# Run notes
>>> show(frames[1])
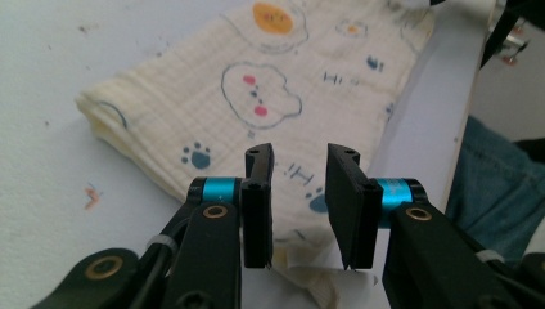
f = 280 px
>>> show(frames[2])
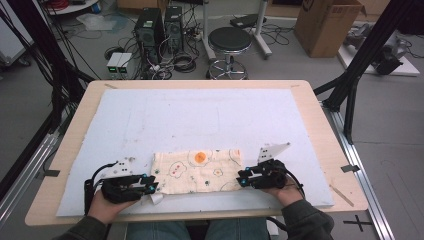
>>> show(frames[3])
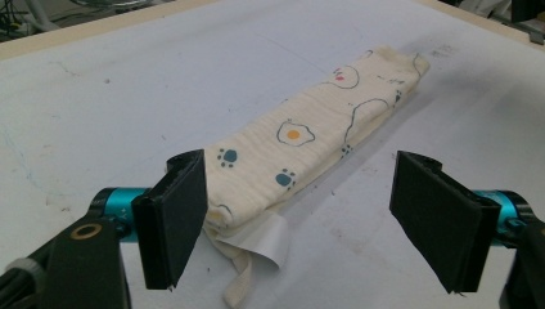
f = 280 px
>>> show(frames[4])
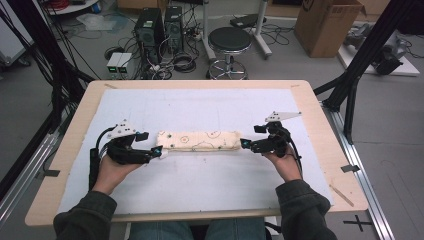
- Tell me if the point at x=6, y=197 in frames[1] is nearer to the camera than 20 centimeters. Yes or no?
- Yes.
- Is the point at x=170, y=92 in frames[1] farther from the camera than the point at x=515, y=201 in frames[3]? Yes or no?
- Yes.
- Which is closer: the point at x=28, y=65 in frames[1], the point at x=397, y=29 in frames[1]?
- The point at x=28, y=65 in frames[1].
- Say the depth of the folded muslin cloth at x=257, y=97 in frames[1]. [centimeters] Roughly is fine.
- 19 centimeters.
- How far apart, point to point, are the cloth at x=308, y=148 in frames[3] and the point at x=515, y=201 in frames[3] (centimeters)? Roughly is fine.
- 14 centimeters.
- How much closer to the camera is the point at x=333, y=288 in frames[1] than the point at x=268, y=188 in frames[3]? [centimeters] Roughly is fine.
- 6 centimeters.
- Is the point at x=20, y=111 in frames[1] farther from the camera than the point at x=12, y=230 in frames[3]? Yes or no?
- No.
